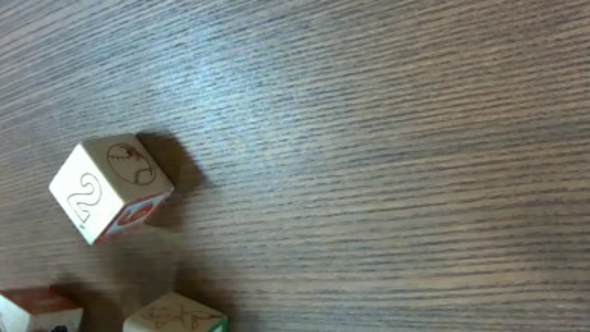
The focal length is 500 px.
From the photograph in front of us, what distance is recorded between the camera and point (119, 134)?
0.203m

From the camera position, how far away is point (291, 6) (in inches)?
6.70

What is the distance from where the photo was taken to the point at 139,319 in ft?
0.648

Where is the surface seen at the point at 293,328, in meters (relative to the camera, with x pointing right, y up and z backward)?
(0.000, -0.065, -0.195)

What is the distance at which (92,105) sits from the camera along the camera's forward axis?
22.2cm

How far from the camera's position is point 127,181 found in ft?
0.624

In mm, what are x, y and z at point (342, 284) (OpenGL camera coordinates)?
(18, -44, -181)

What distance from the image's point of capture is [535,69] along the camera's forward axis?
0.458 feet

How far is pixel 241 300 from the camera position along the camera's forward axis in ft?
0.672

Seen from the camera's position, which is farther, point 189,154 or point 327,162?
point 189,154

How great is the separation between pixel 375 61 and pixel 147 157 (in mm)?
102

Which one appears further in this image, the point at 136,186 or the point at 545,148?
the point at 136,186

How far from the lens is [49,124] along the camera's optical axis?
23.7 cm

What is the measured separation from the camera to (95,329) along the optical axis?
0.825ft

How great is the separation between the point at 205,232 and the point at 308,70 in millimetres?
81

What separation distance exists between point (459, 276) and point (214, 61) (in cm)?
11.7

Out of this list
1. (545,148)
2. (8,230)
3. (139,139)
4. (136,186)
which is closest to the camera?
(545,148)

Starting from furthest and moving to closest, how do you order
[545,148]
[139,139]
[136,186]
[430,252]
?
[139,139]
[136,186]
[430,252]
[545,148]

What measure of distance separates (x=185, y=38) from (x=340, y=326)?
0.125 m

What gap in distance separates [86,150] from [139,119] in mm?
30

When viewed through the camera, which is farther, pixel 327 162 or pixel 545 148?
pixel 327 162

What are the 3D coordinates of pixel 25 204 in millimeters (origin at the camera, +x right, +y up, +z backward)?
(-138, -20, -257)

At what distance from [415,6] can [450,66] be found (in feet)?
0.070
